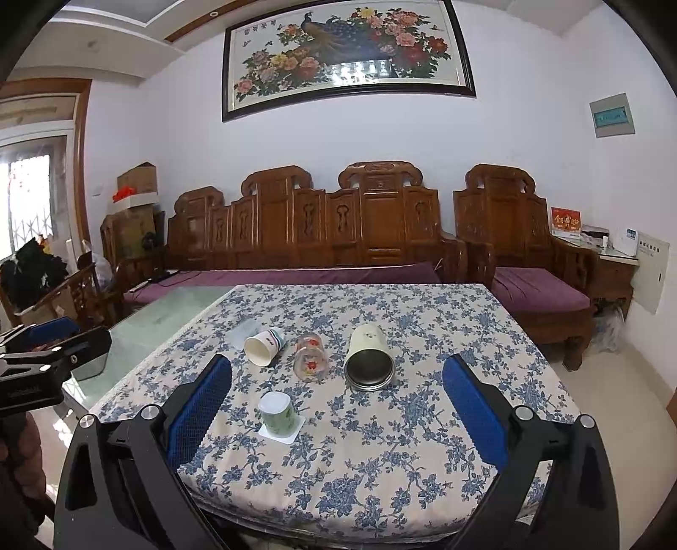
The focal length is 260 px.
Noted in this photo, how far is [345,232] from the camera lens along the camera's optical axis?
1608 mm

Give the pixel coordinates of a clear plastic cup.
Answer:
[246, 332]

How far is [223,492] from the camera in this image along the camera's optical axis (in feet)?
0.819

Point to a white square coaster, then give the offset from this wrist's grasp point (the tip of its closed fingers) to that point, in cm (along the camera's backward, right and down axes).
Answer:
[285,440], offset (-22.1, -8.1, 20.5)

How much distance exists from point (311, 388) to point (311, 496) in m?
0.227

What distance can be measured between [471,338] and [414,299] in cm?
26.8

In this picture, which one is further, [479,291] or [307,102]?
[307,102]

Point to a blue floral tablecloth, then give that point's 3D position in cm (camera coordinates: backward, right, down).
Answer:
(423, 305), at (-77.0, 26.6, 6.1)

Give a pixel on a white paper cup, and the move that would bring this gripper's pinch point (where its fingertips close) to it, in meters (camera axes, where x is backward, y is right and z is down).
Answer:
(263,345), offset (-0.393, -0.155, 0.089)

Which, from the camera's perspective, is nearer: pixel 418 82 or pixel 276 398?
pixel 276 398

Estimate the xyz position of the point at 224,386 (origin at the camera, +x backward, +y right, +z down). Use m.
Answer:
(-0.101, -0.050, 0.044)

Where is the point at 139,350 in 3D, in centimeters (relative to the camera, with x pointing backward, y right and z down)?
(-58.7, -58.2, 19.2)

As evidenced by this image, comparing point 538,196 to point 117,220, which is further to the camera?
point 117,220

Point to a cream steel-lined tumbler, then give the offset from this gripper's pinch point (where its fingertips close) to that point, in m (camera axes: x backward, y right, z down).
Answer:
(368, 358), offset (-0.344, 0.058, 0.099)

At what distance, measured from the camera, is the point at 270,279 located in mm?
1500

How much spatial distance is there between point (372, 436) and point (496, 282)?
1.063 metres

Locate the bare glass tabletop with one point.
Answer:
(169,313)

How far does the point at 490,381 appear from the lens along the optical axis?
0.420 meters

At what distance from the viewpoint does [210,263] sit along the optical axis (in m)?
1.840

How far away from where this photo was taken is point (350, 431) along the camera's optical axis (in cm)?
36.2

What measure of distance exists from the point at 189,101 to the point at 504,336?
8.597ft

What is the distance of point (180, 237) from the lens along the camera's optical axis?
1.888 m

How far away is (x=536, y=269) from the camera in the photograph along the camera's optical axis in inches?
50.20
